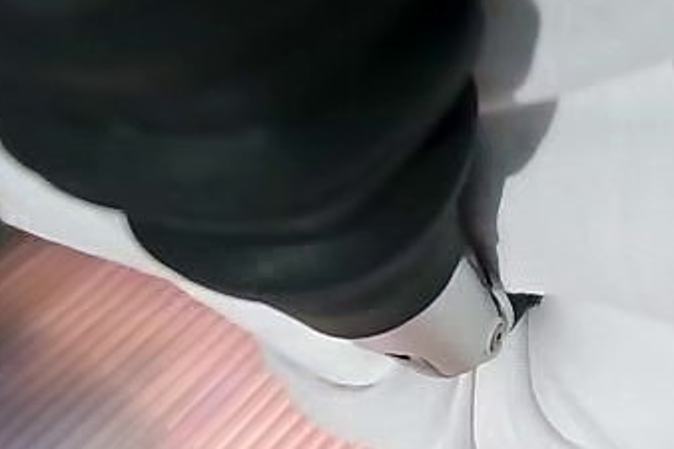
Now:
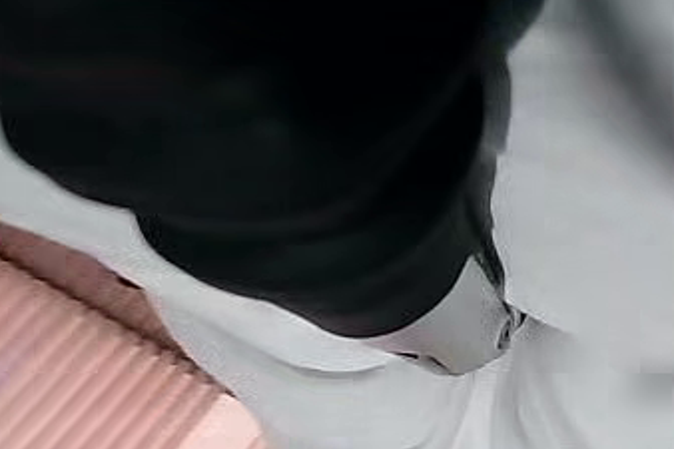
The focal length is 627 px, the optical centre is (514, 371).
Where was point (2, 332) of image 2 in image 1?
[231, 357]
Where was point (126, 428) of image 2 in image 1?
out of view
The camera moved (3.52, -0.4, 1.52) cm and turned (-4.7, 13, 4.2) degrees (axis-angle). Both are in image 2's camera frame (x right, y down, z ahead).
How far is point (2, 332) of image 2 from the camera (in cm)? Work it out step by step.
Match in image 1: (231, 357)
Lens distortion: small
With the camera's turn undone = (231, 357) rotated by (4.7, -13, -4.2) degrees = (32, 329)
Shift in x = 32 - 2 = 30 px
Pixels from centre = 32 - 514 = -482 px
Depth = (focal length * move right - pixels from centre * move ahead) / shift = (627 * 3.52 - (-482) * 1.52) / 30 = (2207.04 - (-732.64)) / 30 = 2939.68 / 30 = 98.0 cm
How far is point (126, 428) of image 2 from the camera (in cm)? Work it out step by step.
Match in image 1: out of view, so can't triangulate
Depth ~ 101.3 cm
